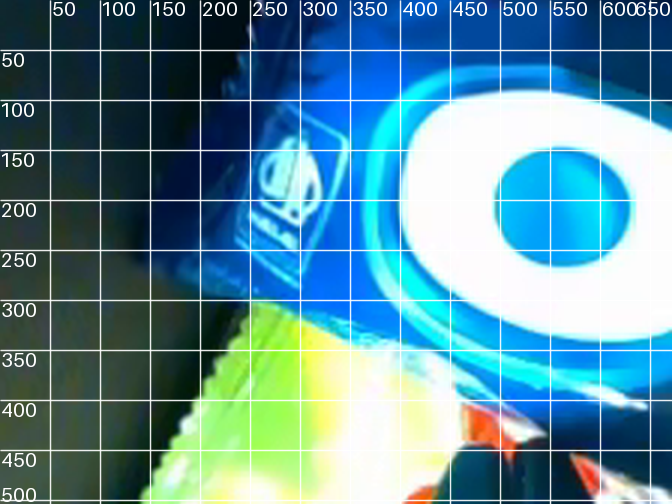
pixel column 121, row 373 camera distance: 12.3 cm
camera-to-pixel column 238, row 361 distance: 13.6 cm
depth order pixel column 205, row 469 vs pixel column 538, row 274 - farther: Pixel column 205, row 469
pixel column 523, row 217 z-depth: 9.2 cm
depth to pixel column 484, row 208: 9.3 cm
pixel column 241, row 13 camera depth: 10.6 cm
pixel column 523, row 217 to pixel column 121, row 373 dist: 5.6 cm
